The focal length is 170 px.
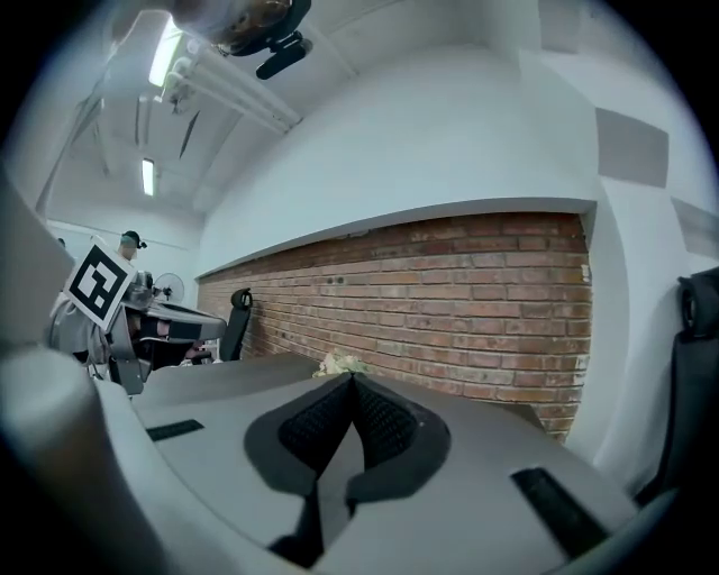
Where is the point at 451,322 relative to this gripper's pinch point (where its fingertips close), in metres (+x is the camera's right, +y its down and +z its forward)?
(0.340, 0.066, 0.454)

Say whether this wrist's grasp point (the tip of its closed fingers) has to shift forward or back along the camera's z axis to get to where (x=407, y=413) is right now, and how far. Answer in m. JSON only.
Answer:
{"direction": "back", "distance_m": 0.040}

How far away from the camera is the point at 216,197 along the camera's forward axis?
2.36 m

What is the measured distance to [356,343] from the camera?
0.76m

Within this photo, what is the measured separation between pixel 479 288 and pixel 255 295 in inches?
59.96

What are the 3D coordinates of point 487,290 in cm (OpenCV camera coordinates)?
(44.5, 0.2, 50.6)

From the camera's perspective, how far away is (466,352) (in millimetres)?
517

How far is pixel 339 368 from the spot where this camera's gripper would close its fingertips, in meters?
0.50

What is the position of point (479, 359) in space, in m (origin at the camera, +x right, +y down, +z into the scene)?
(0.417, 0.243, 0.490)

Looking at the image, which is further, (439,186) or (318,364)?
(318,364)

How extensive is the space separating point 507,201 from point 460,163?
207 millimetres

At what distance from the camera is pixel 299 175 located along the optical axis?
3.067 ft

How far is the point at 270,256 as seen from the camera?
4.099 feet

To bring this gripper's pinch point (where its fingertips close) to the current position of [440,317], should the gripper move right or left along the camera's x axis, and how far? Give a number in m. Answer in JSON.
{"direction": "right", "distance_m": 0.309}

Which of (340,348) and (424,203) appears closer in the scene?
(424,203)

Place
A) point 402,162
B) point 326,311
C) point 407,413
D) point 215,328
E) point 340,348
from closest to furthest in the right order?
point 407,413 < point 215,328 < point 402,162 < point 340,348 < point 326,311

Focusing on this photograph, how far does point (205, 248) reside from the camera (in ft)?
7.27

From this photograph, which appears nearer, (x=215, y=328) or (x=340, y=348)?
(x=215, y=328)

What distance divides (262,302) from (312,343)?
0.64 meters

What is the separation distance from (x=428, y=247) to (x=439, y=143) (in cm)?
42.2

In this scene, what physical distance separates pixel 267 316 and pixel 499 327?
135.0 centimetres

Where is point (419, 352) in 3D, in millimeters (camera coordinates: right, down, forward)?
(234, 238, 605)

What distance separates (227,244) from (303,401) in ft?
6.73

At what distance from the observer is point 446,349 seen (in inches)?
21.86

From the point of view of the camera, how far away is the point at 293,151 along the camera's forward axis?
104.4 cm

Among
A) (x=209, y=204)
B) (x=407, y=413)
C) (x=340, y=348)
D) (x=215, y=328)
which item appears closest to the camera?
(x=407, y=413)

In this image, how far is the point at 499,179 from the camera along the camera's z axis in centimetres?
39.0
